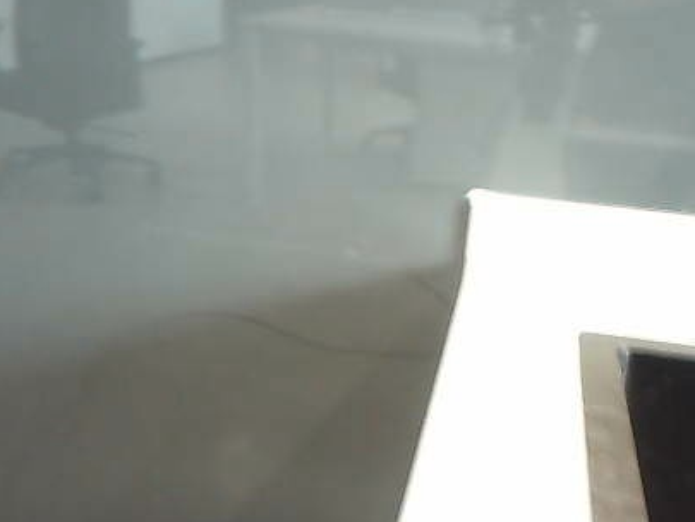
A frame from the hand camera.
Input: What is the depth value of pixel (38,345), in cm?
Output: 79.1 centimeters.
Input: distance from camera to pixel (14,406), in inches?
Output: Roughly 32.4 inches from the viewpoint.
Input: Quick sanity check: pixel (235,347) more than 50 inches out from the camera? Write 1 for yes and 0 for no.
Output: 0
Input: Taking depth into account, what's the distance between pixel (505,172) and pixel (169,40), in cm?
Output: Close to 29.4 centimeters.
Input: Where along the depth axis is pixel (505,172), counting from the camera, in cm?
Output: Around 62.8 centimeters.
